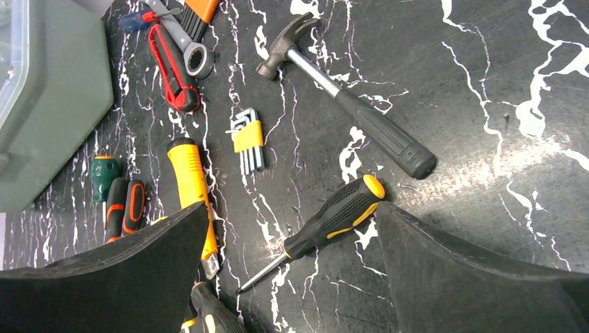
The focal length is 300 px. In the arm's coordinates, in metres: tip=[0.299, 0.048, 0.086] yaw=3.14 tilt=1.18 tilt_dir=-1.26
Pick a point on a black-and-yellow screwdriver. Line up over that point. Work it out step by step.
Black-and-yellow screwdriver: pixel (352, 202)
Where the gripper would land: (339, 212)
Offset right in the picture ~ 0.009 m
Offset up in the picture ~ 0.005 m
Picture right, in the arm's axes = (cos(yaw), sin(yaw)) = (cos(3.14), sin(3.14)) = (-1.000, 0.002)
Picture up, in the arm's axes = (-sin(yaw), cos(yaw)) = (-0.002, -1.000)
Move = offset right * picture right + offset up * picture up = 0.009 * (-1.000, 0.002) + 0.005 * (-0.002, -1.000) = (-0.009, -0.005) m
New position = tip + move = (0.299, 0.048) + (-0.009, -0.005) = (0.290, 0.043) m
Length of the move = sqrt((-0.009)**2 + (-0.005)**2) = 0.010 m
Lined up before the move (within 0.02 m)? 0.010 < 0.02, so yes
